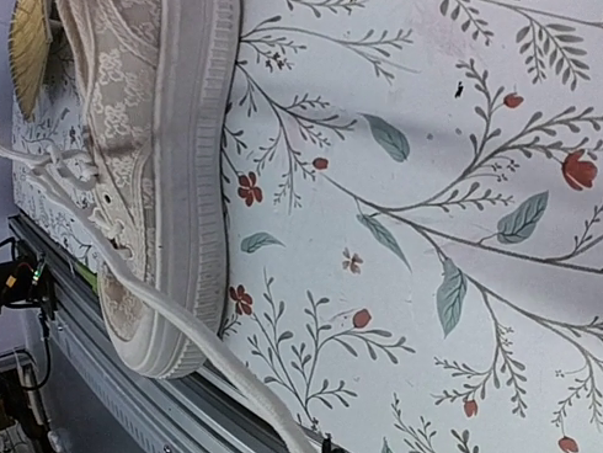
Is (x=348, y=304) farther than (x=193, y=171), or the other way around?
(x=193, y=171)

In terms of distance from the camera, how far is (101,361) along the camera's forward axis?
0.414 metres

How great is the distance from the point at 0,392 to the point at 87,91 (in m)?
0.962

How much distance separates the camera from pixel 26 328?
2.329 feet

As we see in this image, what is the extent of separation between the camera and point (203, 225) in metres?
0.217

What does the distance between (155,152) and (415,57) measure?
124 mm

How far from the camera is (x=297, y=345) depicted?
0.208 metres

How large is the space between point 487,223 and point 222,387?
21.3cm

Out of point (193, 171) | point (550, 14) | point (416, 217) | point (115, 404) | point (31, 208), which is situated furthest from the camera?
point (31, 208)

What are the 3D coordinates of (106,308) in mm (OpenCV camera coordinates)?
(-125, 51, 246)

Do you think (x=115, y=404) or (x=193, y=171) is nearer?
(x=193, y=171)

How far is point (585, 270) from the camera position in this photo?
0.382ft

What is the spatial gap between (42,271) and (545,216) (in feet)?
1.926

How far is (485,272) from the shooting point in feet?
0.461

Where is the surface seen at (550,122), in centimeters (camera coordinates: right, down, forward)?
(8.1, -3.5, 11.9)

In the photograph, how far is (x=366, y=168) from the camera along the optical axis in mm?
168

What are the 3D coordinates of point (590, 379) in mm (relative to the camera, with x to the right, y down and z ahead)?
(102, 53, 116)

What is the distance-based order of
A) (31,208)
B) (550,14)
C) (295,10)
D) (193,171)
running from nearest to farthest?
1. (550,14)
2. (295,10)
3. (193,171)
4. (31,208)

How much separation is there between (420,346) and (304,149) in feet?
0.326

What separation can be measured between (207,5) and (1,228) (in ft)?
2.445

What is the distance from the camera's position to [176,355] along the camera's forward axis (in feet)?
0.734

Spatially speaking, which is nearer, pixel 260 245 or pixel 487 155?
pixel 487 155

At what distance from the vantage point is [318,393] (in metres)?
0.203
